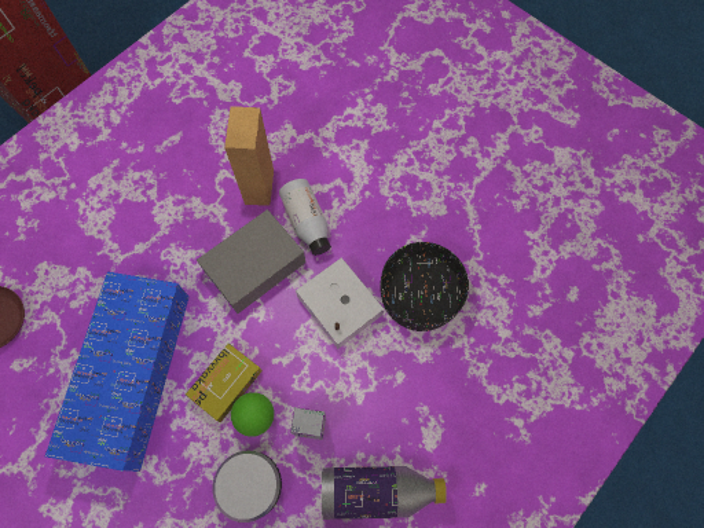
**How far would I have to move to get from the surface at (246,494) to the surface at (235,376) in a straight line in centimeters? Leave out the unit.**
15.1

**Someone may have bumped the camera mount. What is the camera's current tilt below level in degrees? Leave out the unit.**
70

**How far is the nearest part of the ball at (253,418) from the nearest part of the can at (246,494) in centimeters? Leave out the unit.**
1.7

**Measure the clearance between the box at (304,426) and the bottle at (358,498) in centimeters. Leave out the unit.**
3.6

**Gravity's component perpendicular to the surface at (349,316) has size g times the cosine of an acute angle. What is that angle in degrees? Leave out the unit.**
0

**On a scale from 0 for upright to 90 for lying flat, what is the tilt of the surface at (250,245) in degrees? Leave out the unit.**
90

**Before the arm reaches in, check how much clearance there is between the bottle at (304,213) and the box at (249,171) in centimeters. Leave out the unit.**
1.5

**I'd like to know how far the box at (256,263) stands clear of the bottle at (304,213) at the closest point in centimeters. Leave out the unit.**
1.2

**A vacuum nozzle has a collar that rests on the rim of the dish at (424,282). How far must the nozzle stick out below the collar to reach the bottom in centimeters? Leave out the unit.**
4.0

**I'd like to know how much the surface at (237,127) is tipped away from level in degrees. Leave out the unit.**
0

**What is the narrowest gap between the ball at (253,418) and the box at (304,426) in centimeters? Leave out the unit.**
2.9

